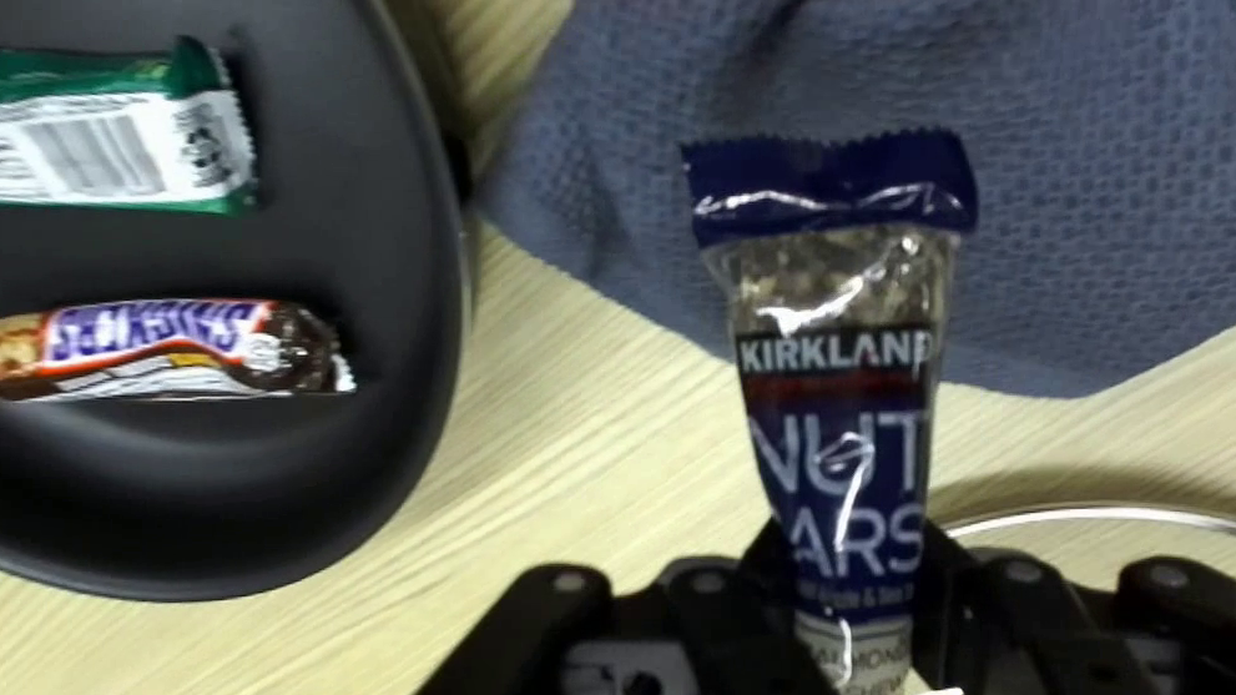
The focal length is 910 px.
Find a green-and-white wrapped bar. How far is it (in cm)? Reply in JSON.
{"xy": [74, 139], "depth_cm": 26.3}
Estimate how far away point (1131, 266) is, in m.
0.247
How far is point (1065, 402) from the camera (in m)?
0.307
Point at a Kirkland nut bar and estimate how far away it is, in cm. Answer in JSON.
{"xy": [835, 436], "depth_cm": 12.6}
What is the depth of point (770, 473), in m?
0.133
